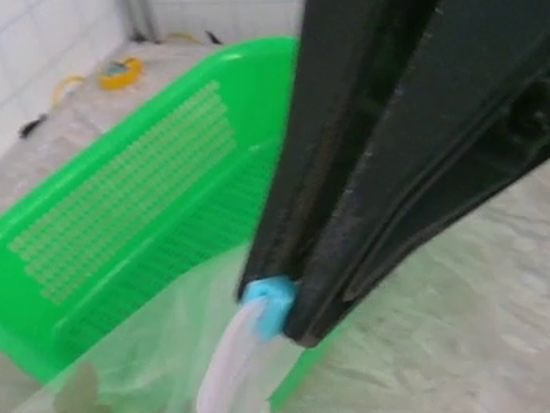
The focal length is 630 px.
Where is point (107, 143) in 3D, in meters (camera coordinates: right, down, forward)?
(-0.135, -0.051, 0.500)

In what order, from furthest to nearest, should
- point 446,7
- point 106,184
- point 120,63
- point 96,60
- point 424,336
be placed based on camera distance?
point 96,60, point 120,63, point 106,184, point 424,336, point 446,7

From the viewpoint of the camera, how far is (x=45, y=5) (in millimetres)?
778

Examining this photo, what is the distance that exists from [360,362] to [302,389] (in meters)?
0.04

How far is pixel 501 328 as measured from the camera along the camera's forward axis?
0.44m

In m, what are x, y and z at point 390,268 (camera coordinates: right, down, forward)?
(0.024, 0.013, 0.138)

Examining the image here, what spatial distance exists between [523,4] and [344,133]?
35mm

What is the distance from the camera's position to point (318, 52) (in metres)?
0.12

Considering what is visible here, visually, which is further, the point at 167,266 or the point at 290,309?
the point at 167,266

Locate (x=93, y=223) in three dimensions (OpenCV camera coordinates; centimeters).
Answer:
(-14.9, 1.4, 50.4)

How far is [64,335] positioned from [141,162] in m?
0.16

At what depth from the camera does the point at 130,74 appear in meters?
0.79

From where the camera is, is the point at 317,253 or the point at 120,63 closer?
the point at 317,253

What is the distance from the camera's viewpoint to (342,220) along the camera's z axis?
11.8 cm

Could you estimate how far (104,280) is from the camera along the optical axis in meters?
0.52

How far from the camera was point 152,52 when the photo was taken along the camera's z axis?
84.5cm

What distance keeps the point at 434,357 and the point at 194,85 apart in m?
0.30

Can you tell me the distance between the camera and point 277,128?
2.046 feet

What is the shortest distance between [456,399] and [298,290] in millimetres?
316

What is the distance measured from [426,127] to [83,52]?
2.686 feet

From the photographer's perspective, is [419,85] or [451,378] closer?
[419,85]

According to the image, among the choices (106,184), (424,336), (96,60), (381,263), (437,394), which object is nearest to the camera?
(381,263)

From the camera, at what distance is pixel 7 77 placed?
2.420ft
